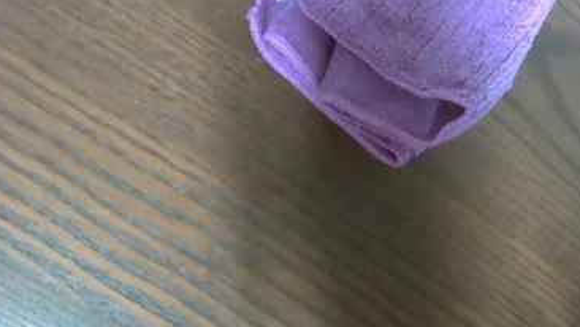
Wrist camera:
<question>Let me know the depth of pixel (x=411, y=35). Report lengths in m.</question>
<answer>Approx. 0.258 metres</answer>
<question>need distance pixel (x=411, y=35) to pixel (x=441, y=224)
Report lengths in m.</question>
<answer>Approx. 0.101 metres</answer>
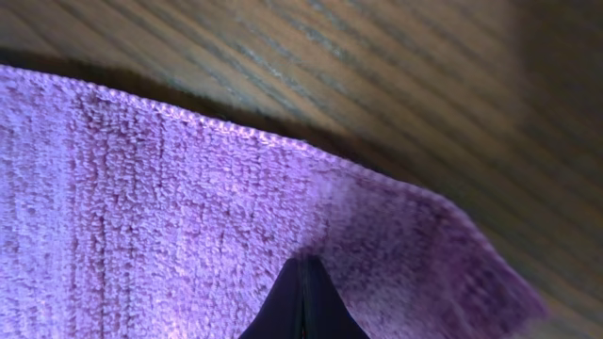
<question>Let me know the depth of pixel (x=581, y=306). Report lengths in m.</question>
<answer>Approx. 0.089 metres</answer>
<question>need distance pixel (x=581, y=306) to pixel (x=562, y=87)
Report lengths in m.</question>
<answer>Approx. 0.065 metres</answer>
